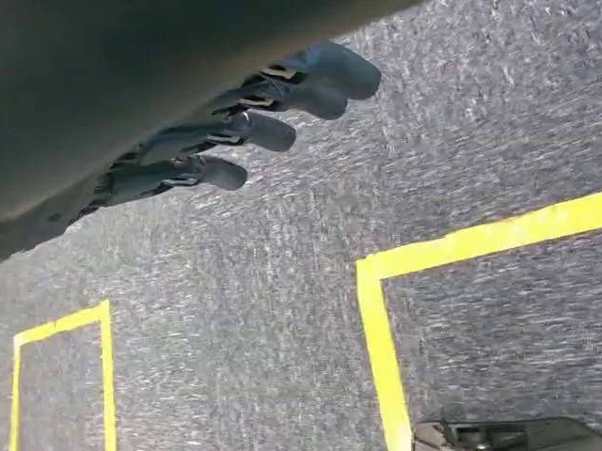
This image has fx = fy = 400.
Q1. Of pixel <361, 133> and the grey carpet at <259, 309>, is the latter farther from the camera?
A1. yes

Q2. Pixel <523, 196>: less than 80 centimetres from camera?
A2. yes

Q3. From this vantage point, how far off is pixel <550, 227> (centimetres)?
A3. 38.9 centimetres

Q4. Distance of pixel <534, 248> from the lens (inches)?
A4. 15.6 inches

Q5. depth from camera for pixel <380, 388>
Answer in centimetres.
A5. 47.2 centimetres

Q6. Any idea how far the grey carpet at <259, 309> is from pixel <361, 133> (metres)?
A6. 0.280 metres

